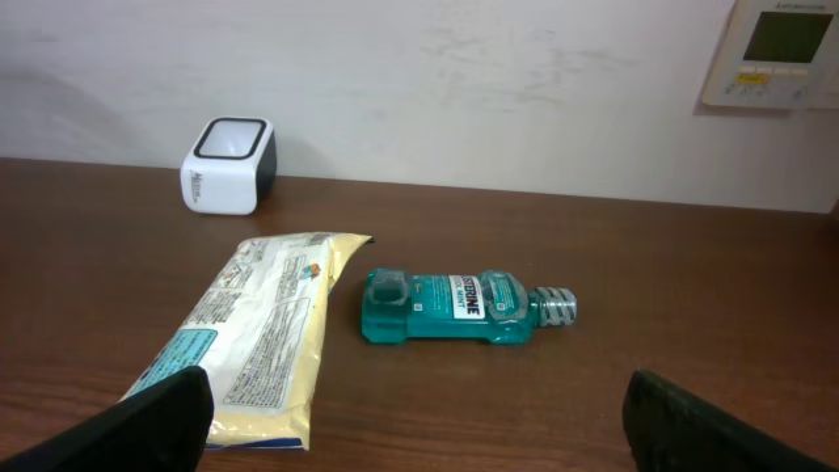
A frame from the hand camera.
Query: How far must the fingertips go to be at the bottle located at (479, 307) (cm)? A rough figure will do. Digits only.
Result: 24
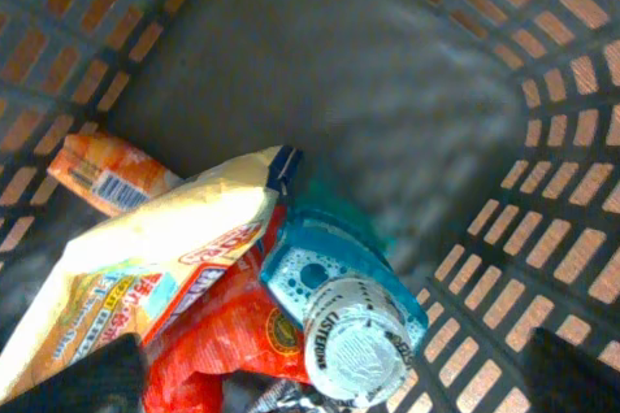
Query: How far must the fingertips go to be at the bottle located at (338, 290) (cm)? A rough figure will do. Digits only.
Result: 4
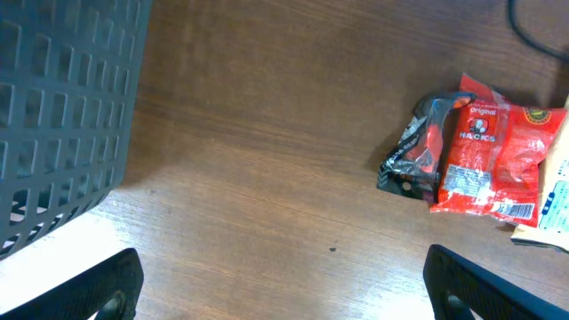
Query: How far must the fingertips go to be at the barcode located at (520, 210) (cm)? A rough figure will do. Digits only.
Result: 35
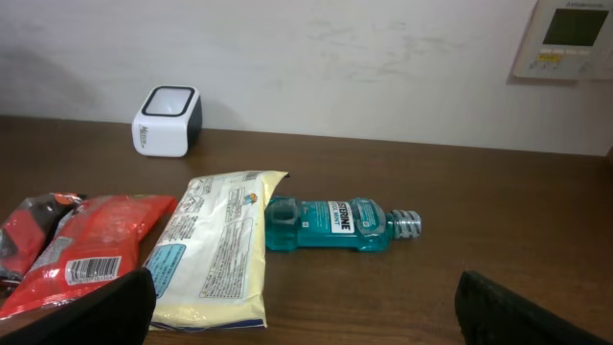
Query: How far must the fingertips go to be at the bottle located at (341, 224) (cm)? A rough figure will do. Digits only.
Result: 24
